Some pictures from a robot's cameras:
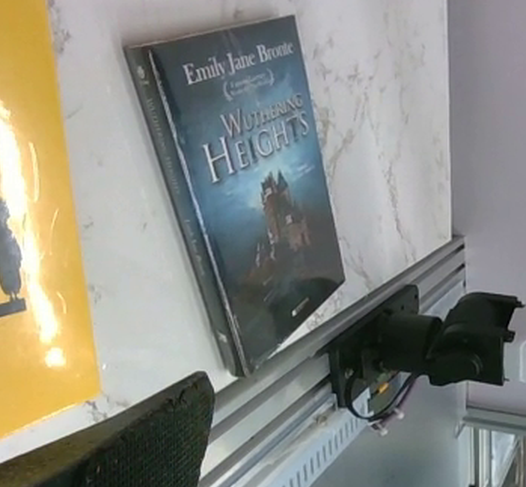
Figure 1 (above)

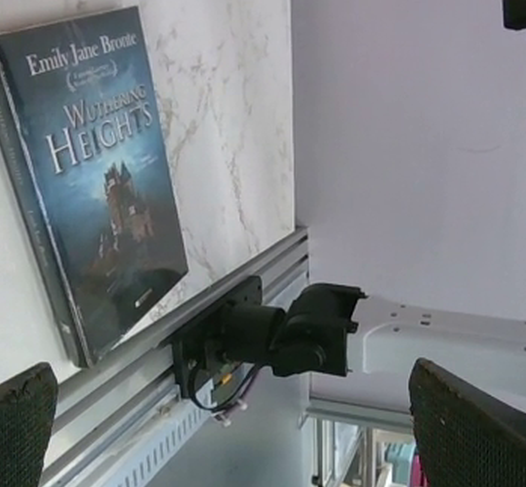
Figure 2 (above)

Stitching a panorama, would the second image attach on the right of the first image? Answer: yes
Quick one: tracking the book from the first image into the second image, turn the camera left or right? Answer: left
